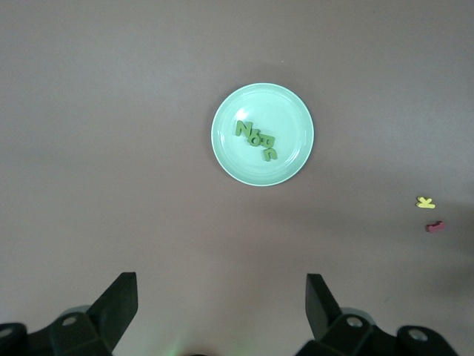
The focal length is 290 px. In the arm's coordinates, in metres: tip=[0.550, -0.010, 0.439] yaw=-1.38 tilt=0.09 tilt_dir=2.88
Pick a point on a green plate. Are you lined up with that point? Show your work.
Green plate: at (246, 148)
Spot straight below the gripper: (242, 175)
Gap right in the image ≈ 0.007 m
Gap up in the image ≈ 0.054 m
Image right, in the arm's axes = (cos(yaw), sin(yaw)) = (cos(-1.38), sin(-1.38)) = (0.190, -0.982)
Image up, in the arm's axes = (-sin(yaw), cos(yaw)) = (0.982, 0.190)
Move = gap right × image right + gap up × image up = 0.007 × (0.190, -0.982) + 0.054 × (0.982, 0.190) = (0.054, 0.003) m
New position = tip + move = (0.550, -0.010) + (0.054, 0.003) = (0.604, -0.007) m
Length of the move = √(0.054² + 0.003²) = 0.054 m
Lined up (within 0.02 m)? 0.054 ≥ 0.02, so no
